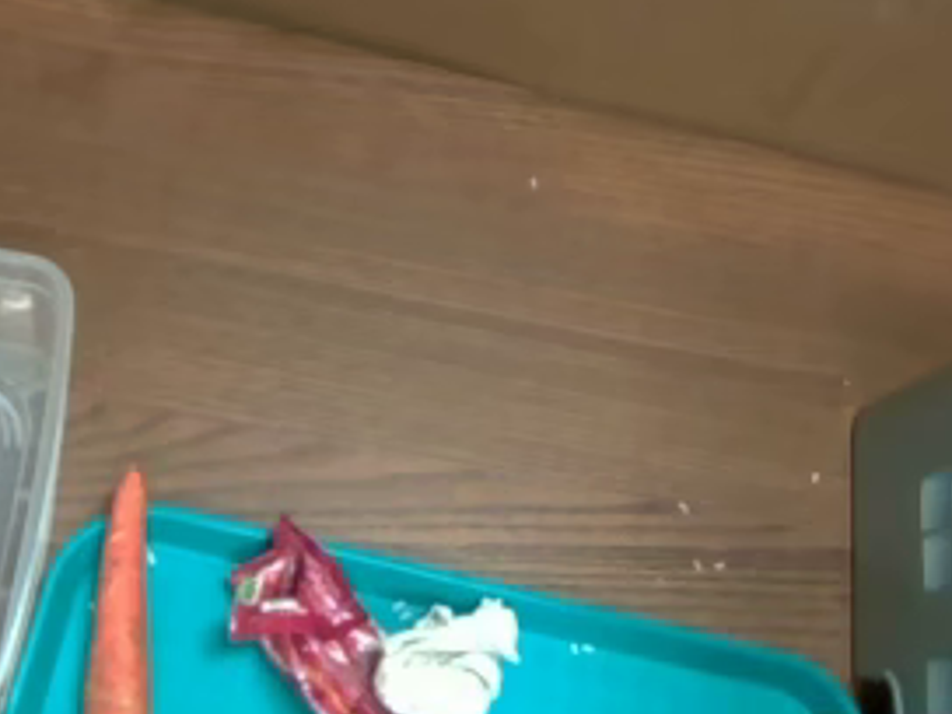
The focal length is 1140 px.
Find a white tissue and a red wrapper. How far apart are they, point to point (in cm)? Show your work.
White tissue: pixel (442, 659), depth ≈ 51.6 cm
Red wrapper: pixel (302, 617), depth ≈ 51.0 cm
Offset across the image ≈ 6.6 cm
Depth offset = 51.6 − 51.0 = 0.6 cm
Straight-line distance = √(offset across the image² + depth offset²) = √(6.6² + 0.6²) = 6.6 cm
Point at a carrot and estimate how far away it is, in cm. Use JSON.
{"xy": [117, 705], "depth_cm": 47.9}
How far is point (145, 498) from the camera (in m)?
0.52
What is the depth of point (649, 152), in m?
0.70
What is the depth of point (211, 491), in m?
0.56
